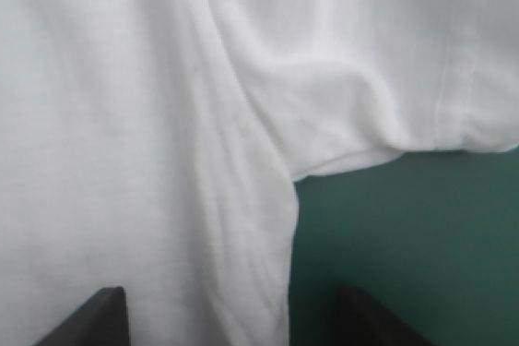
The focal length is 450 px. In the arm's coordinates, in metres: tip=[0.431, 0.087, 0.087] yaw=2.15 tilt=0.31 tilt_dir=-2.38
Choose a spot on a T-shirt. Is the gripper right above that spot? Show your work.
T-shirt: pixel (124, 143)
Where the gripper would land: (228, 315)
Gap right in the image ≈ -0.030 m
Gap up in the image ≈ 0.046 m
Image right, in the arm's axes = (cos(yaw), sin(yaw)) = (cos(2.15), sin(2.15)) = (-0.547, 0.837)
Image up, in the arm's axes = (-sin(yaw), cos(yaw)) = (-0.837, -0.547)
Move = gap right · image right + gap up · image up = -0.030 · (-0.547, 0.837) + 0.046 · (-0.837, -0.547) = (-0.022, -0.050) m
Goal = tip + move = (0.431, 0.087) + (-0.022, -0.050) = (0.409, 0.037) m
Distance to move = √((-0.022)² + (-0.050)²) = 0.055 m
Lined up (within 0.02 m)? 0.055 ≥ 0.02, so no
